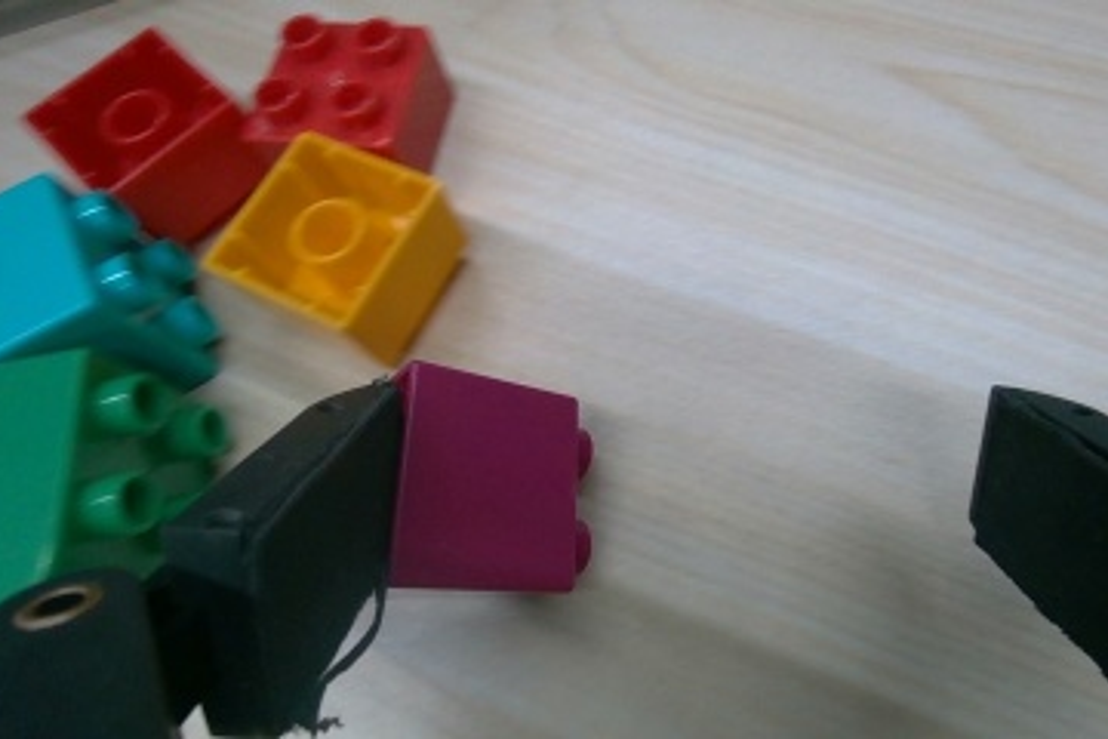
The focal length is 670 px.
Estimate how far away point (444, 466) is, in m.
0.088
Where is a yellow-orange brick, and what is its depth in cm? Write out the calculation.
Pixel: (330, 238)
Opposite edges: (257, 190), (441, 289)
Apparent size = √((441 - 257)² + (289 - 190)²) = 209 px
Actual size ≈ 3.7 cm
Depth = focal length × actual size / apparent size = 670 × 3.7 / 209 = 11.9 cm
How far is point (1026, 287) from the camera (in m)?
0.129
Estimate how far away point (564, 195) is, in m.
0.144
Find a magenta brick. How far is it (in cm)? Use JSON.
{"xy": [487, 478], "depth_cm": 9.0}
